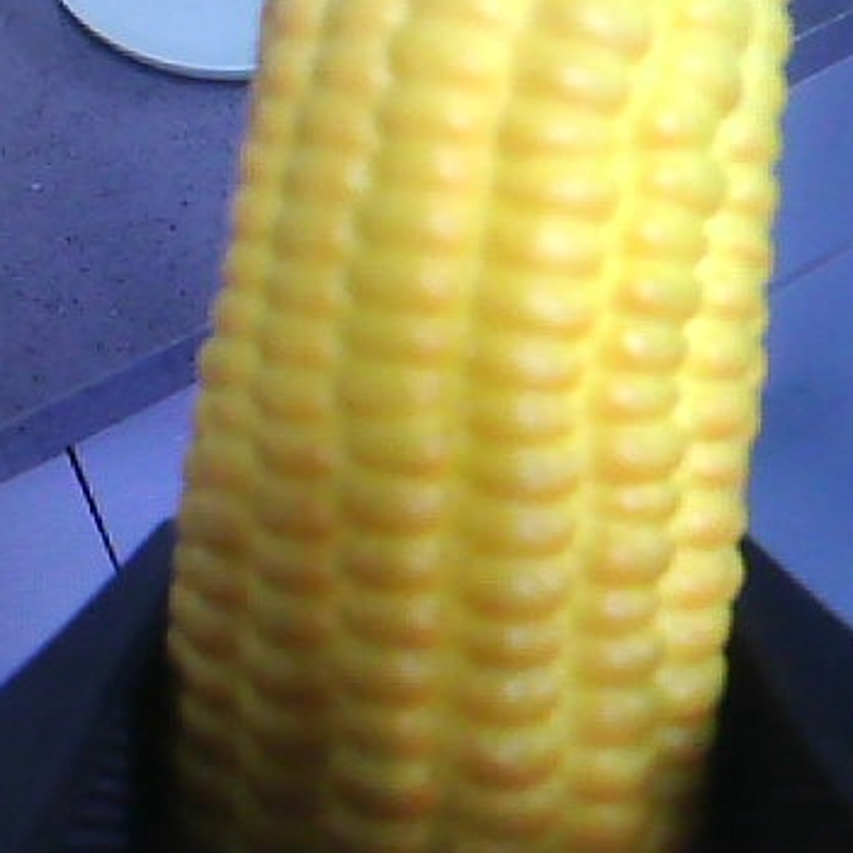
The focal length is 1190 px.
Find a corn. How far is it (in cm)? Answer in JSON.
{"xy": [462, 521], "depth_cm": 8.7}
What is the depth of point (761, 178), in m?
0.10
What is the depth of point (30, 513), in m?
0.58
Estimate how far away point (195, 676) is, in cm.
9.5
